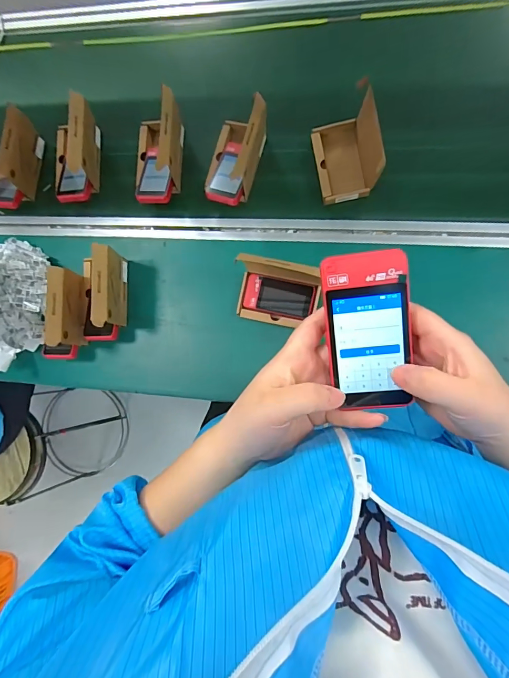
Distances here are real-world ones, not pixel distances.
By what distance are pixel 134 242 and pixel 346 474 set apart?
643 mm

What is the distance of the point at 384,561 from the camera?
243 mm

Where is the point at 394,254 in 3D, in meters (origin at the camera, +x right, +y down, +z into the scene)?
(0.101, -0.061, 0.277)

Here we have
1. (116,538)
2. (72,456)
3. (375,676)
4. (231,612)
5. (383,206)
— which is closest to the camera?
(375,676)

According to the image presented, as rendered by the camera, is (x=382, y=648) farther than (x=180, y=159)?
No

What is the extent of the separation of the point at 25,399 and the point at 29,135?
0.684 meters

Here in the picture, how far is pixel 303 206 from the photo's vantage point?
712 millimetres

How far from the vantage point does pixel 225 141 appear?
0.736m

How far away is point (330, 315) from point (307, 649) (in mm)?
200

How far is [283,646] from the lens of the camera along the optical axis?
168 millimetres

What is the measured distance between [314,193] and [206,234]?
0.711 ft

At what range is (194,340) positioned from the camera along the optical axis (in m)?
0.727

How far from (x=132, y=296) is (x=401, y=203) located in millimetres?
528

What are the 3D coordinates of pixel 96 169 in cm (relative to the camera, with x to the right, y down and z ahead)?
(-31.8, -34.1, 77.4)

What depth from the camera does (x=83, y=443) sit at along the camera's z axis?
5.077 feet

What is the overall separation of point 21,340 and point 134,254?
0.273 meters

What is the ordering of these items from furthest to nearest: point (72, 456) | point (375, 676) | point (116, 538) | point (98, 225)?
point (72, 456), point (98, 225), point (116, 538), point (375, 676)

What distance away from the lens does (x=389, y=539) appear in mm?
249

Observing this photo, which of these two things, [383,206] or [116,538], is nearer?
[116,538]

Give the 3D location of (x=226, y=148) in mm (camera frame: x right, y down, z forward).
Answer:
(-53, -364, 735)

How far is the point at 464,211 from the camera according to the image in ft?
2.188

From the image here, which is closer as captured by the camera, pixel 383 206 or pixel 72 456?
pixel 383 206

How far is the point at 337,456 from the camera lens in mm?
272
